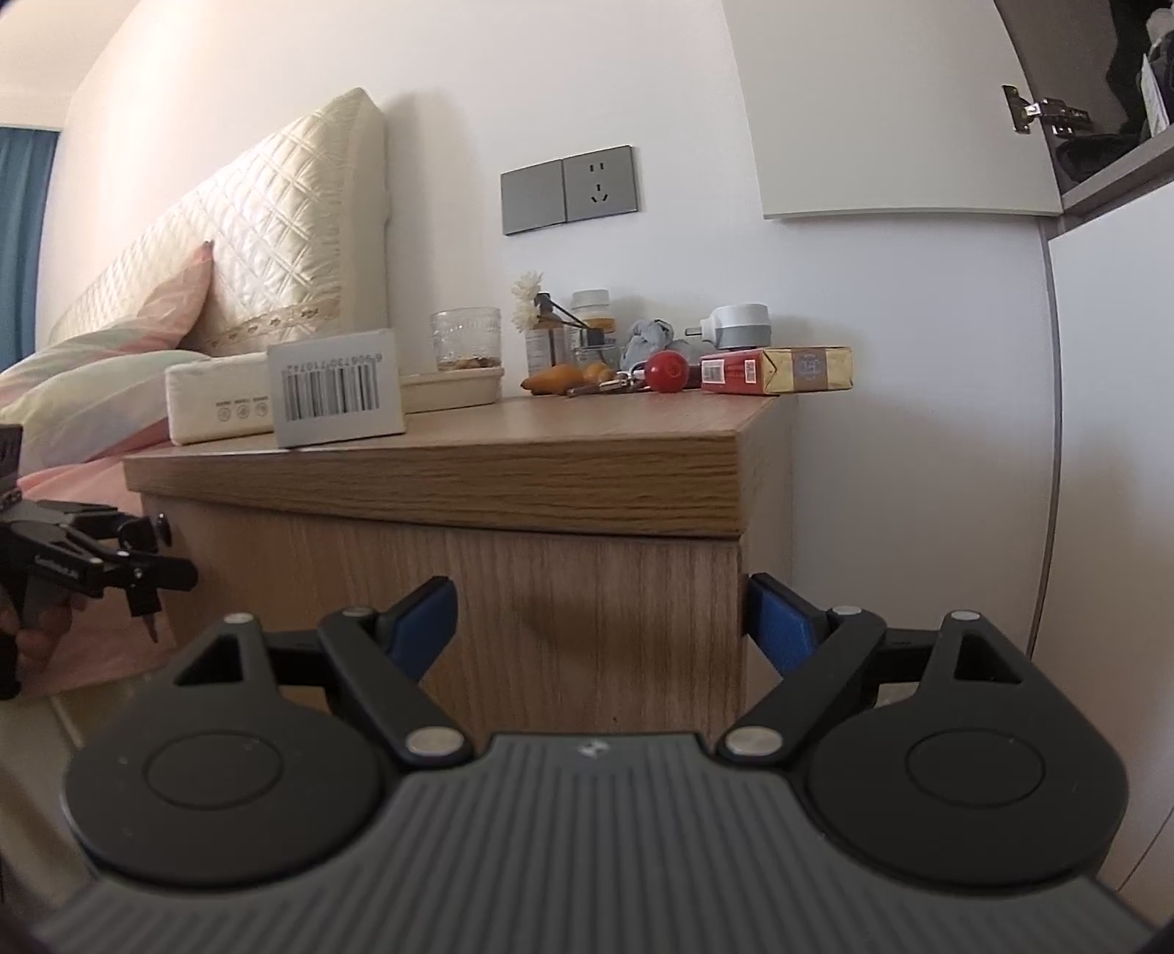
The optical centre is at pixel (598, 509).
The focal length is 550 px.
Estimate the offset from the camera to the red ball in cm, expressed along x right, y down, z forward. Answer: 4.9, -5.8, 36.4
